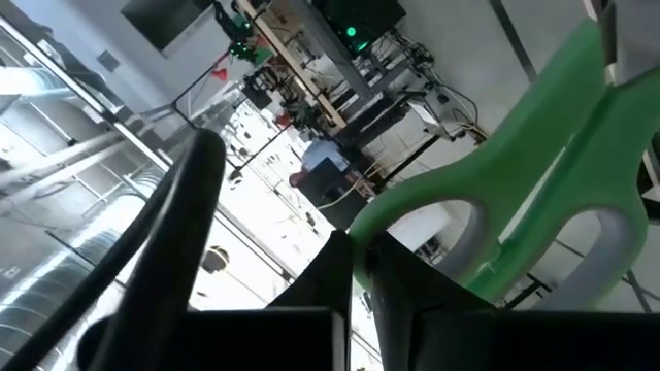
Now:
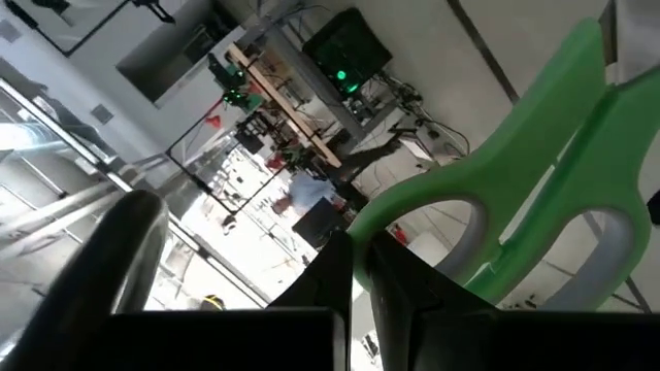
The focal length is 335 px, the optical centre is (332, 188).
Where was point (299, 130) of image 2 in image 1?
[306, 88]
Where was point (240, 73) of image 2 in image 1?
[247, 25]
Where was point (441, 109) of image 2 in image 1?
[453, 72]
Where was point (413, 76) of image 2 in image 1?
[425, 35]
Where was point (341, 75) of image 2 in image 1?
[351, 32]
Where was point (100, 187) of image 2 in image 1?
[108, 136]
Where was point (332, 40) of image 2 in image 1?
out of view
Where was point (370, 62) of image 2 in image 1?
[382, 18]
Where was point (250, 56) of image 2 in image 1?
[257, 6]
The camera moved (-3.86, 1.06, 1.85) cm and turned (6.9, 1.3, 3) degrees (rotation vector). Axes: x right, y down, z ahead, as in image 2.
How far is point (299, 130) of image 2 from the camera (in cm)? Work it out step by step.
Same point in image 1: (306, 88)
Lens distortion: small
Without the rotation = (306, 88) rotated by (-6.9, -1.3, -3) degrees = (295, 132)
Shift in x = 295 - 299 = -4 px, too small to triangulate
Depth ≈ 265.7 cm
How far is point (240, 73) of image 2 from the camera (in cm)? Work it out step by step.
Same point in image 1: (247, 25)
Lens distortion: small
Without the rotation = (247, 25) rotated by (-6.9, -1.3, -3) degrees = (236, 76)
Shift in x = 236 - 240 = -4 px, too small to triangulate
Depth ≈ 279.7 cm
